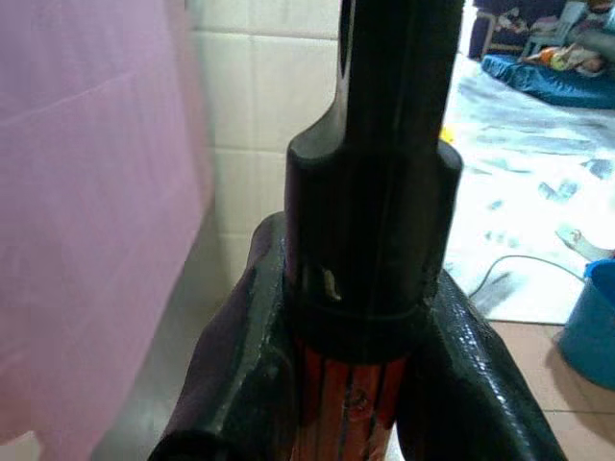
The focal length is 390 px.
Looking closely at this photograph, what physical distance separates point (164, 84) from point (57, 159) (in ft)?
0.804

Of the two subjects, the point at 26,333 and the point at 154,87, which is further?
the point at 154,87

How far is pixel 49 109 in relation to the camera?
0.294m

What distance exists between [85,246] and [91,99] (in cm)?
13.1

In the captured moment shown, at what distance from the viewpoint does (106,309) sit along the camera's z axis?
37.9cm

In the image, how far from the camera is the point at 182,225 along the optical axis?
0.588 meters

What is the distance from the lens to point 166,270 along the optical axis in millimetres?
530

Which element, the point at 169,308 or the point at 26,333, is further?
the point at 169,308

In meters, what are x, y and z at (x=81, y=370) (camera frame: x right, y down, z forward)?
(-0.199, 0.121, 0.343)

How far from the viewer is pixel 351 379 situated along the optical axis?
6.2cm

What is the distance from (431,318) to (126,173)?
414 mm

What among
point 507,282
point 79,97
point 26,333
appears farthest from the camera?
point 507,282

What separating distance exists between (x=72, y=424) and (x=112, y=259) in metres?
0.147

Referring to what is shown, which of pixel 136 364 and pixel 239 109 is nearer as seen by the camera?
pixel 136 364

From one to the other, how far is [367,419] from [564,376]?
118.3 cm

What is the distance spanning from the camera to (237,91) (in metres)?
0.790

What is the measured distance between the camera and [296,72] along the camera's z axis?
762 mm

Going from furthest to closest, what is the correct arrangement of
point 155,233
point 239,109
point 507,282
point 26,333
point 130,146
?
point 507,282 > point 239,109 > point 155,233 > point 130,146 > point 26,333

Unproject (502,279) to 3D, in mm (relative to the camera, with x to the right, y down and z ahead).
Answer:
(631, 157, 1271)

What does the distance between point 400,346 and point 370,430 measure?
2.0 cm

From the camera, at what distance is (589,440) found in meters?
0.878

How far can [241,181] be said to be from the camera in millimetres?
903

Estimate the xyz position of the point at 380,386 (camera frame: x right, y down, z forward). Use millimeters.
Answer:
(12, 25, 64)
